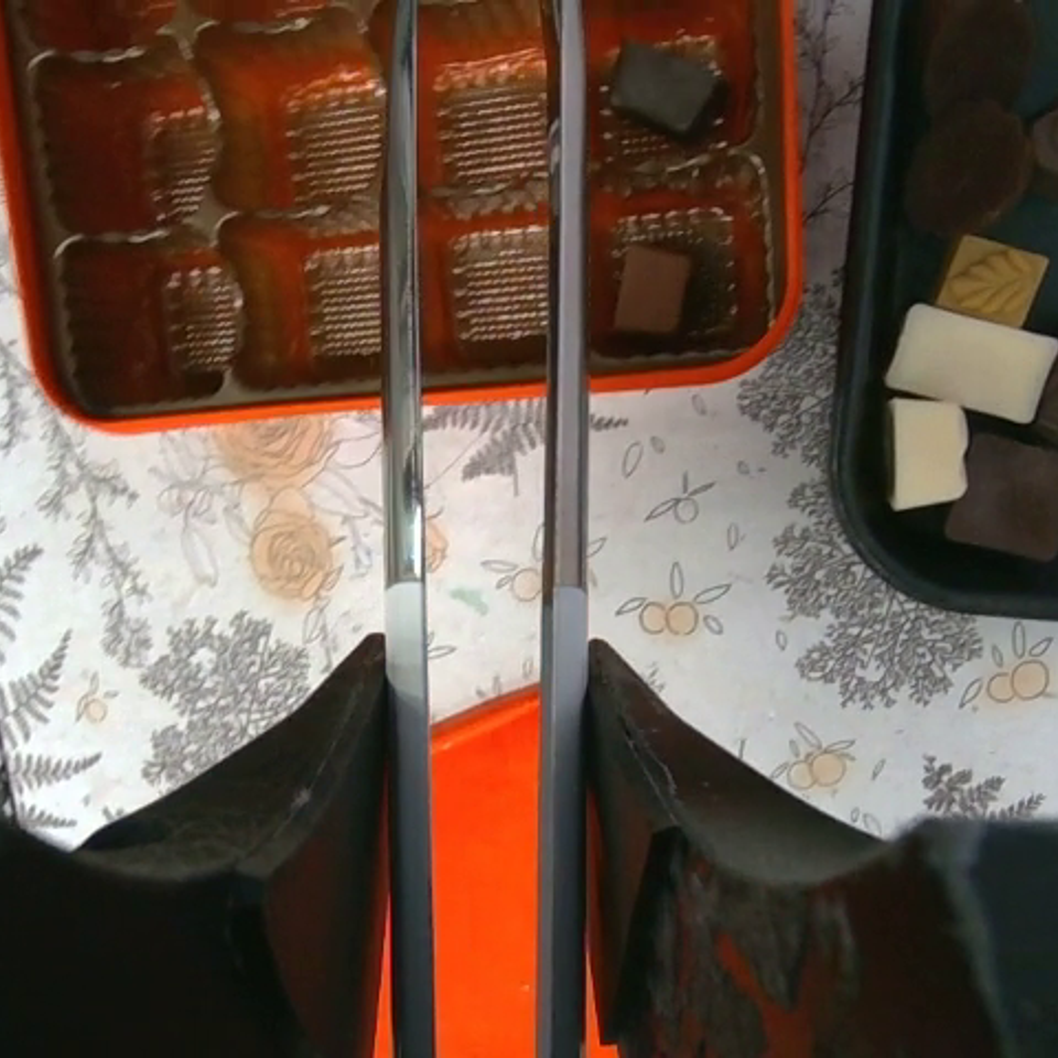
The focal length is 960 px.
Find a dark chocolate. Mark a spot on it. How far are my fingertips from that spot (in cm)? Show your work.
Where the fingertips would meet: pixel (488, 657), depth ≈ 14.9 cm
Dark chocolate: pixel (1012, 508), depth ≈ 23.5 cm
Ahead = object depth − fingertip depth = 23.5 − 14.9 = 8.6 cm
Right of the fingertips ≈ 12.9 cm
Down from the fingertips ≈ -2.6 cm
Straight-line distance = √(ahead² + right² + down²) = √(8.6² + 12.9² + (-2.6)²) = 15.7 cm
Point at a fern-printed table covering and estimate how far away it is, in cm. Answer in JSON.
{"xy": [170, 552], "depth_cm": 30.0}
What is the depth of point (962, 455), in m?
0.228
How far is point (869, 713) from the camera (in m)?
0.270
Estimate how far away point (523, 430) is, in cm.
27.3
